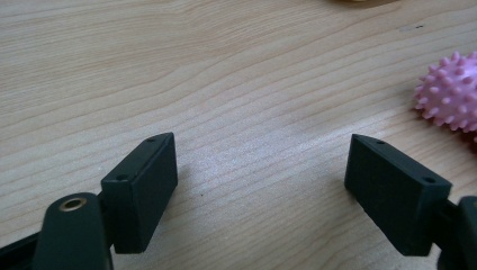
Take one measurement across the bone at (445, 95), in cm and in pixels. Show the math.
True size ~ 2.9 cm
Edge pixels: (445, 57), (445, 124)
Size in the image = 124 - 57 = 67 px
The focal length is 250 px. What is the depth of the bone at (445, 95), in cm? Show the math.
Distance from the camera = focal length * true size / size in the image = 250 * 2.9 / 67 = 10.8 cm
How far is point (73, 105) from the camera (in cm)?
12.6
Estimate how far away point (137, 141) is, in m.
0.12
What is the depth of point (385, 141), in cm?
11.7
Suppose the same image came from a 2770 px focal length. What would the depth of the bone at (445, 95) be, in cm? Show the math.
Distance from the camera = focal length * true size / size in the image = 2770 * 2.9 / 67 = 119.9 cm
